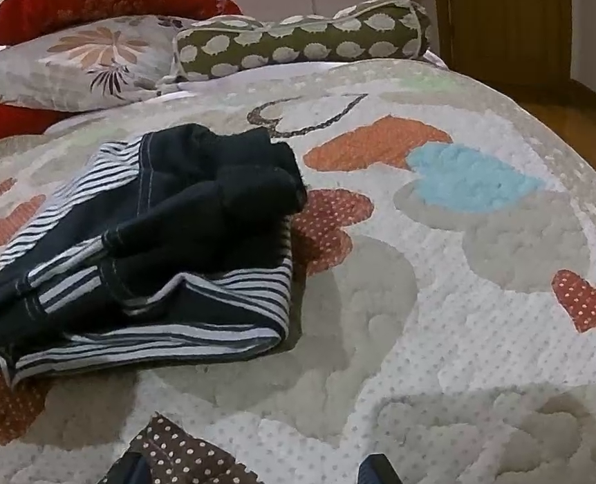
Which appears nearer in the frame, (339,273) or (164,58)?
(339,273)

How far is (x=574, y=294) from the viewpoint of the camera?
18.0 cm

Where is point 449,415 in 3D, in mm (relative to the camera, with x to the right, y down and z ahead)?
(56, 59, 137)

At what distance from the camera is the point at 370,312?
184 millimetres

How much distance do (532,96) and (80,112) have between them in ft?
8.285

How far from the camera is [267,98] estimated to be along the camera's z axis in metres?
0.490

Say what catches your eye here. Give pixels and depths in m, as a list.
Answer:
- pillows (79,60): 0.629 m

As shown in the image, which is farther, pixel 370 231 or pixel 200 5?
pixel 200 5

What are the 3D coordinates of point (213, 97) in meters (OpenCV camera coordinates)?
(-0.109, -0.206, 0.563)

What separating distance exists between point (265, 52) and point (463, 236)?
52.9cm

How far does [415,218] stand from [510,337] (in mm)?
96

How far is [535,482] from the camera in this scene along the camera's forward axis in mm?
110

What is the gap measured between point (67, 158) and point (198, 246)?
382 millimetres

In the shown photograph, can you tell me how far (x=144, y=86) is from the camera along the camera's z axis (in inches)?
26.32

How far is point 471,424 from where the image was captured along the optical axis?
0.132 m

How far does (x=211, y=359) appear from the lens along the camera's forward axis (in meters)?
0.170

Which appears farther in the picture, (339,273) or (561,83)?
(561,83)

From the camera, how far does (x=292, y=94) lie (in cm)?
49.4
